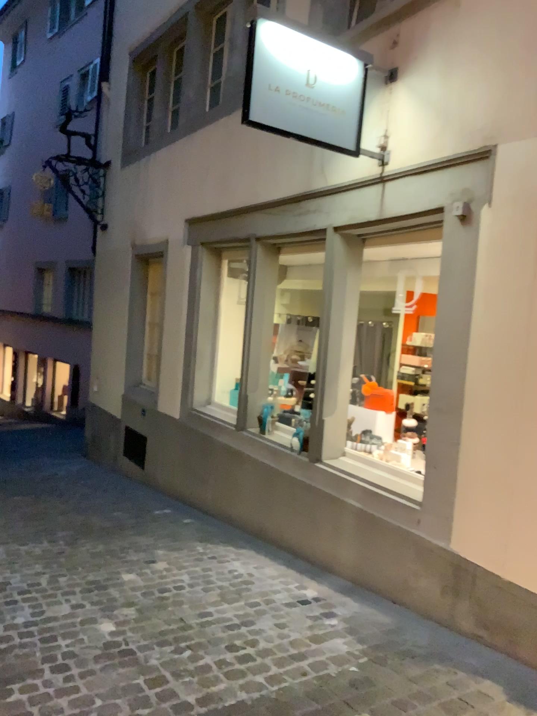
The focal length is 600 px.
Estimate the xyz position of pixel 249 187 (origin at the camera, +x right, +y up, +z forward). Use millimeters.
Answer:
(-154, 1354, 4961)

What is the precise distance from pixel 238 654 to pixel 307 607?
0.67 metres

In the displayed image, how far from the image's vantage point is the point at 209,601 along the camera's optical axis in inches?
133

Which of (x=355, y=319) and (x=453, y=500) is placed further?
(x=355, y=319)

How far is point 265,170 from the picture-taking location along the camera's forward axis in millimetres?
4828

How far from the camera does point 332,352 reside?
4.23 m

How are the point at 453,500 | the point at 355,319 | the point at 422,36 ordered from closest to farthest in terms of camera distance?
the point at 453,500, the point at 422,36, the point at 355,319

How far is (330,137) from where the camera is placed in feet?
11.3

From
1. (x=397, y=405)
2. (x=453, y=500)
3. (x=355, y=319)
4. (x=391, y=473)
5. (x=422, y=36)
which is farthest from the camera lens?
(x=397, y=405)

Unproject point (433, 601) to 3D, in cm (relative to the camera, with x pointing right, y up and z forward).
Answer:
(90, -135, 321)

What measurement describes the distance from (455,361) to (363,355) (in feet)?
3.88

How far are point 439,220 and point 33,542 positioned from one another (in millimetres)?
3576

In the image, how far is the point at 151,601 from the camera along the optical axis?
337 cm

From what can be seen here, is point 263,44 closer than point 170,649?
No

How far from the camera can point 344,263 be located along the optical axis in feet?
13.8

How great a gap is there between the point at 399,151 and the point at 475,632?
268 centimetres

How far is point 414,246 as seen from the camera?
3.80 meters

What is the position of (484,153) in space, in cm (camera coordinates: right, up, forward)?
(110, 100, 304)

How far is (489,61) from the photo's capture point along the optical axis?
119 inches

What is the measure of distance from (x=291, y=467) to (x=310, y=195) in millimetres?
2017

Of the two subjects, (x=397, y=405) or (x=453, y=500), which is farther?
(x=397, y=405)

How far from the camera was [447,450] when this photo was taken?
3.22 m

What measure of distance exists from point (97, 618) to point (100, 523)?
1.88 meters
